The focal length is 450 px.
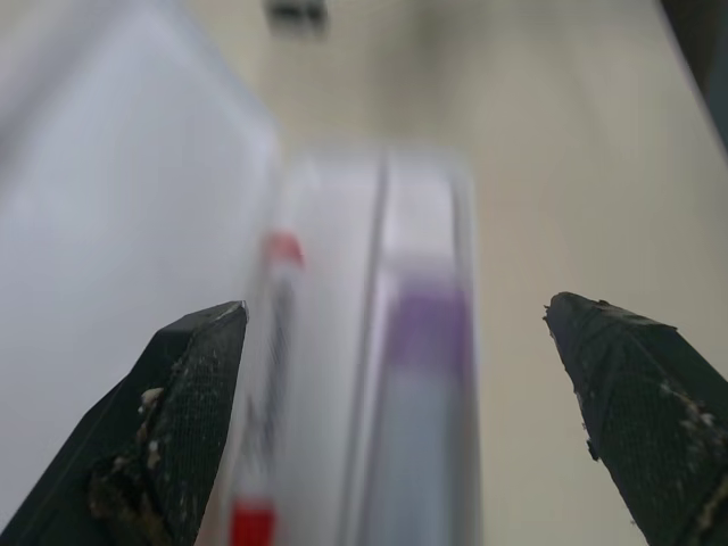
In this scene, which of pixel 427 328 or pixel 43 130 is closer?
pixel 43 130

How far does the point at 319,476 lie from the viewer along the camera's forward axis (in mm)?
150

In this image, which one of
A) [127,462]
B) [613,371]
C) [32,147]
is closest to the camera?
[127,462]

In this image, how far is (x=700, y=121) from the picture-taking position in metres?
0.252

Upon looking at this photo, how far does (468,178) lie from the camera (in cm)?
22.0

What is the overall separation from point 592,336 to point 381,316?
0.334 ft

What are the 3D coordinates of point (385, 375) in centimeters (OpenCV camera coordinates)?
(0.8, 3.8, 16.8)

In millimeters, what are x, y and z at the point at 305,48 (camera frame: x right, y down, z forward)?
(-35, -137, 269)

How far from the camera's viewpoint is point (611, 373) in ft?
0.258

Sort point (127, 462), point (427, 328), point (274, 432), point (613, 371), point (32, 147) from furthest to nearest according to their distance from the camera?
point (427, 328)
point (274, 432)
point (32, 147)
point (613, 371)
point (127, 462)

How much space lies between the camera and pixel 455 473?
0.498 feet

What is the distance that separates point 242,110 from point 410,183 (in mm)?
83

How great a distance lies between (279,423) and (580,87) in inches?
9.87

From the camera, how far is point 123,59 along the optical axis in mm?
151

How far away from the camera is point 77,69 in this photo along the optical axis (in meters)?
0.135

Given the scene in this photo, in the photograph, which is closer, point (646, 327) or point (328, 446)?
point (646, 327)

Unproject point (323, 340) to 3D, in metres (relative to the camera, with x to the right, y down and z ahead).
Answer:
(-0.016, 0.025, 0.174)

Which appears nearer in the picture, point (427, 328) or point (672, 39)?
point (427, 328)

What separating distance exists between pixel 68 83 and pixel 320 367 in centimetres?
12.2

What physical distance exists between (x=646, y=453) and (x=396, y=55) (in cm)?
25.9

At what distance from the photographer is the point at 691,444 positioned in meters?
0.061

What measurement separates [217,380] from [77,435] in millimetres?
26

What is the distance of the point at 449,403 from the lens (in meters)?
0.163
